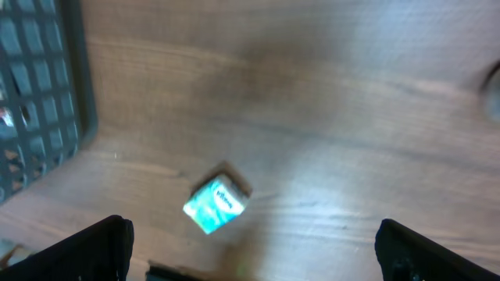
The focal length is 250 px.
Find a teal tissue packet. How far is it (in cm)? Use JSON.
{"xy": [216, 204], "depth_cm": 32.2}
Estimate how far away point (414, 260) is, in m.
0.075
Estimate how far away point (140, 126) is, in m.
0.336
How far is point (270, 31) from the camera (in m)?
0.256
